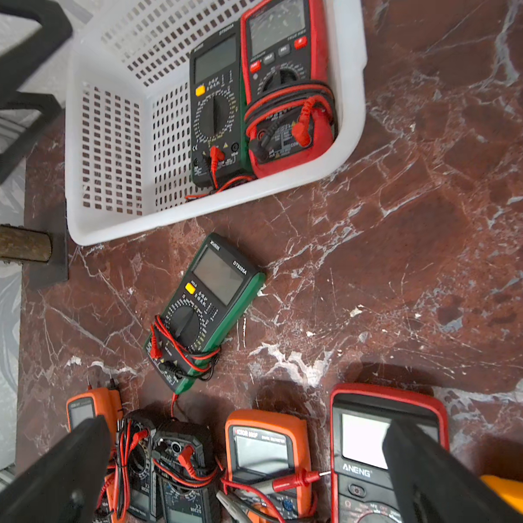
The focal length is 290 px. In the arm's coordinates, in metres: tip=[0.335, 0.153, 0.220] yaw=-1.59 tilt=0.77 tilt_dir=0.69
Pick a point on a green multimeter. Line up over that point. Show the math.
Green multimeter: pixel (220, 284)
Where the gripper would land: (367, 342)
Gap right in the image ≈ -0.150 m
Gap up in the image ≈ 0.051 m
Image right, in the arm's axes = (cos(yaw), sin(yaw)) = (cos(-1.59), sin(-1.59)) = (-0.019, -1.000)
Image up, in the arm's axes = (-sin(yaw), cos(yaw)) = (1.000, -0.019)
Move = gap right × image right + gap up × image up = -0.150 × (-0.019, -1.000) + 0.051 × (1.000, -0.019) = (0.054, 0.149) m
Target = tip + move = (0.335, 0.153) + (0.054, 0.149) = (0.389, 0.302) m
Distance to move = √(0.054² + 0.149²) = 0.158 m
Lined up already (within 0.02 m)? 0.158 ≥ 0.02, so no
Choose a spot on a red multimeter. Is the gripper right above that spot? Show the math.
Red multimeter: pixel (290, 115)
Where the gripper would land: (367, 342)
Gap right in the image ≈ -0.044 m
Gap up in the image ≈ 0.184 m
Image right, in the arm's axes = (cos(yaw), sin(yaw)) = (cos(-1.59), sin(-1.59)) = (-0.019, -1.000)
Image up, in the arm's axes = (-sin(yaw), cos(yaw)) = (1.000, -0.019)
Move = gap right × image right + gap up × image up = -0.044 × (-0.019, -1.000) + 0.184 × (1.000, -0.019) = (0.185, 0.041) m
Target = tip + move = (0.335, 0.153) + (0.185, 0.041) = (0.520, 0.194) m
Distance to move = √(0.185² + 0.041²) = 0.189 m
Lined up (within 0.02 m)? 0.189 ≥ 0.02, so no
